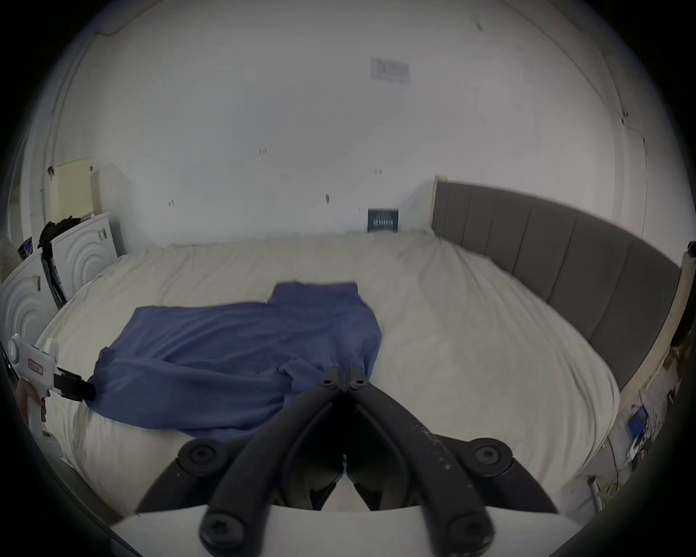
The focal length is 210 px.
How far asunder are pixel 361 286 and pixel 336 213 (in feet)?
2.207

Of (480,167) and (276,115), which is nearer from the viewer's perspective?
(276,115)

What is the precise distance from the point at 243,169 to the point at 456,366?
3.936ft

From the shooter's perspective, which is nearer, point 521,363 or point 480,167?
point 521,363

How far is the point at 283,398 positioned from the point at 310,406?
0.786 ft

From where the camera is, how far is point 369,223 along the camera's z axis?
1128 mm

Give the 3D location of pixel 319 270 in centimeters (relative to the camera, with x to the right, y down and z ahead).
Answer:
(-8.6, -2.5, 61.6)

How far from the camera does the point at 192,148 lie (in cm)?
77.9

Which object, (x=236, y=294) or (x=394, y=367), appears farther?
(x=236, y=294)

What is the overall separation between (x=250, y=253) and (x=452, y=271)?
0.749 meters

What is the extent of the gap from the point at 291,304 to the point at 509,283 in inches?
23.27

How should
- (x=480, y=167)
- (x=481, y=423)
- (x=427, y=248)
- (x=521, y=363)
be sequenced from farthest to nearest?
(x=480, y=167)
(x=427, y=248)
(x=521, y=363)
(x=481, y=423)

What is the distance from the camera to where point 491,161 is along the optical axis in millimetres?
998

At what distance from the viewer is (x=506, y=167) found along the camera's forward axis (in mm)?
1014

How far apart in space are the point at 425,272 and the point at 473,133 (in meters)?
1.088

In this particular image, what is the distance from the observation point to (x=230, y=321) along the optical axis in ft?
1.290

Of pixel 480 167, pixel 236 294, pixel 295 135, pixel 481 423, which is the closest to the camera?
pixel 481 423

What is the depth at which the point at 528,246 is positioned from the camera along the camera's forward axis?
438 mm

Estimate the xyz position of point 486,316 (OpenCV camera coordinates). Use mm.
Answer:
(316, 85, 397)

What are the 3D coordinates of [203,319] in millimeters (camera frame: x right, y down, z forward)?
(-330, 92, 389)

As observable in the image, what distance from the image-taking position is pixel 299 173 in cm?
96.1

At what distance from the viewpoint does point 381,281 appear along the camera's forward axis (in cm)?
55.2

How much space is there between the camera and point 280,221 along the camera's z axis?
105.8cm
